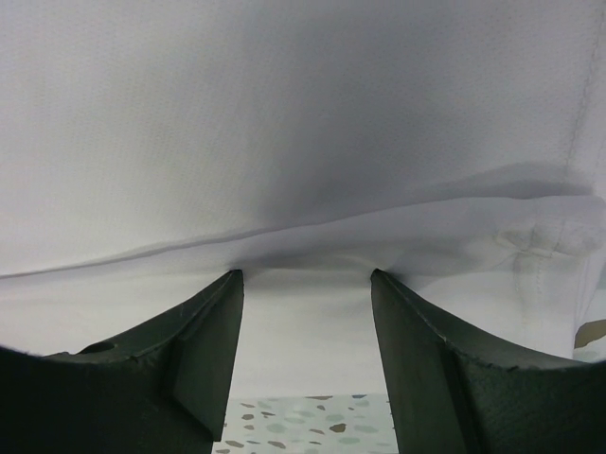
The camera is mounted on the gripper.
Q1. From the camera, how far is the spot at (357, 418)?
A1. about 26.0 cm

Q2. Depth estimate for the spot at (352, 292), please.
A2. about 15.7 cm

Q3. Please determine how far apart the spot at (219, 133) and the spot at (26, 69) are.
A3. about 5.4 cm

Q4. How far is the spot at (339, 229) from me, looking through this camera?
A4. about 12.9 cm

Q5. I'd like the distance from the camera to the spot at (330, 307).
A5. about 16.4 cm

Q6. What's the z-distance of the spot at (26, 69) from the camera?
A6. about 10.2 cm

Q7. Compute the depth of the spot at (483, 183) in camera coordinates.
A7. about 11.4 cm

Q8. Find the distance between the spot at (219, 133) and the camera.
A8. about 11.1 cm

